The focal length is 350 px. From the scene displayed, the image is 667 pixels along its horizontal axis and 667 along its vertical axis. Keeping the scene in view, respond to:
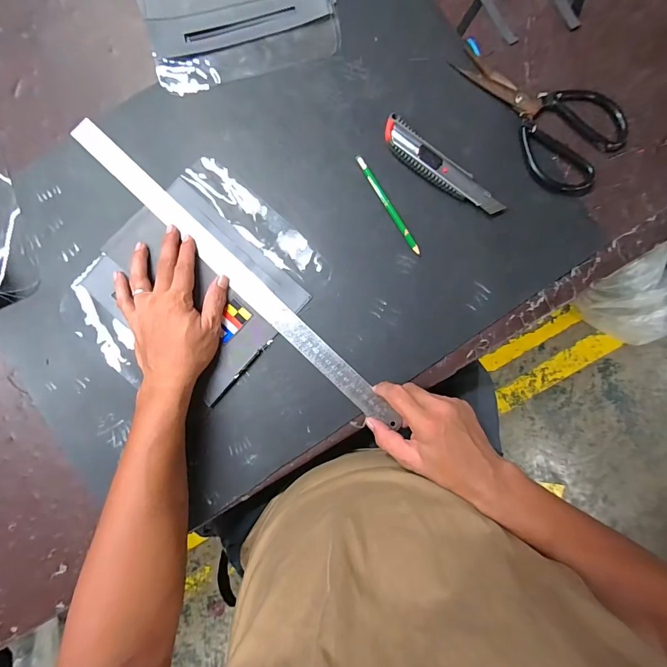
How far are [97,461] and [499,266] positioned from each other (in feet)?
1.734

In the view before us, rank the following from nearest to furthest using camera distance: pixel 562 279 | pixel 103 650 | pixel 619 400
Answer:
pixel 103 650 < pixel 562 279 < pixel 619 400

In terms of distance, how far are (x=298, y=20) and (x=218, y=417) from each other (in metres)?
0.497

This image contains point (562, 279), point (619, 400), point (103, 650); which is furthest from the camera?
point (619, 400)

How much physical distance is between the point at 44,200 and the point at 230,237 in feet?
0.761

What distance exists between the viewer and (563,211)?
16.56 inches

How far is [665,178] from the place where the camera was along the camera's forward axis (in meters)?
0.423

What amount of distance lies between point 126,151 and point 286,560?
1.605 feet

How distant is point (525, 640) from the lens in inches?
8.41

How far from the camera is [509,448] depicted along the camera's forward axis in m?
1.187

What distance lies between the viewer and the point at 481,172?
16.16 inches

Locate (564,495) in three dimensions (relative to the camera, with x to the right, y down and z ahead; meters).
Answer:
(0.804, 0.562, 1.202)

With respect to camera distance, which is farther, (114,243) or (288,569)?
(114,243)

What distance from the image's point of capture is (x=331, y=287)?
1.358 ft

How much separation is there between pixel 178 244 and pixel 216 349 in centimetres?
13.1

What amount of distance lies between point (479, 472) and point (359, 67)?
0.485 metres

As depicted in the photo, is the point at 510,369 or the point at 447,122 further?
the point at 510,369

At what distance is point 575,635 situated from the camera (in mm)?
216

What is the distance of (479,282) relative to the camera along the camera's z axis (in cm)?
41.3

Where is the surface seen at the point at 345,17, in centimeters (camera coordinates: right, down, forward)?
(1.5, -39.4, 43.1)

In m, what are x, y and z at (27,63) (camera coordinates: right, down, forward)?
(-0.384, -0.339, 0.434)

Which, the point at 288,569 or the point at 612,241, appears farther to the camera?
the point at 612,241

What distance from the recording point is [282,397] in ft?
1.336
